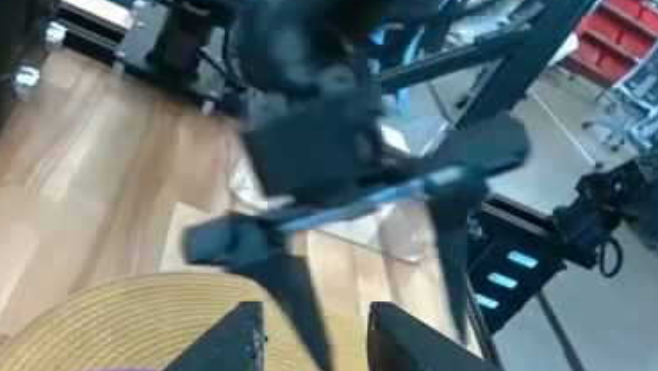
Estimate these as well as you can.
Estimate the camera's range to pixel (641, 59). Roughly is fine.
545 centimetres
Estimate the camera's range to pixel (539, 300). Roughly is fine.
277 centimetres
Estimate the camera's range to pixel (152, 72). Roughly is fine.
66 centimetres
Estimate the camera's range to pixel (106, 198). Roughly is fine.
47 centimetres
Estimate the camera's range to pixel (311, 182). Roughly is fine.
25 centimetres
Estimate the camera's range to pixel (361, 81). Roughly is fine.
29 centimetres
